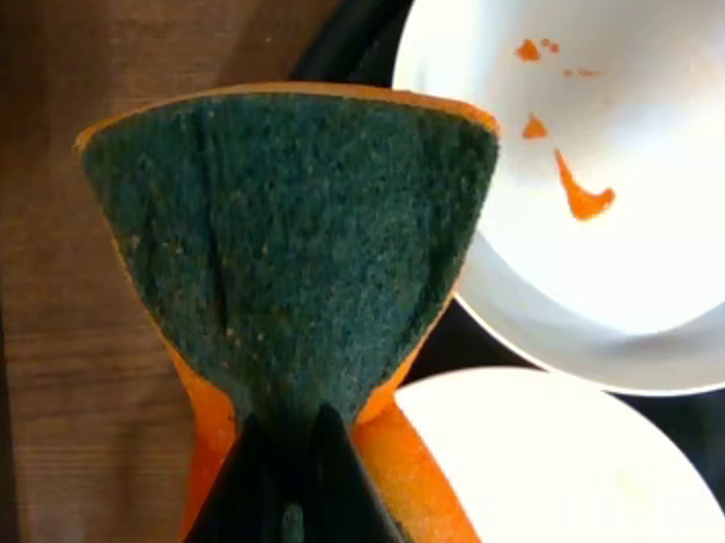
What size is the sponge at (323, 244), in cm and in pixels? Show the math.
Physical size: about 5.1 cm
Edges: (148, 306), (487, 187)
Size in pixels = sqrt((487 - 148)^2 + (306 - 187)^2) = 359 px
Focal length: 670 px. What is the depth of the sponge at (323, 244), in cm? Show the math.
Distance from the camera = focal length * physical size / size in pixels = 670 * 5.1 / 359 = 9.5 cm
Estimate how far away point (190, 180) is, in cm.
8.9
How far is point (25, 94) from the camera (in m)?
0.234
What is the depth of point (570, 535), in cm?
23.6
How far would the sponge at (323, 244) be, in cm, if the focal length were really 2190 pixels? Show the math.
Distance from the camera = focal length * physical size / size in pixels = 2190 * 5.1 / 359 = 31.1 cm
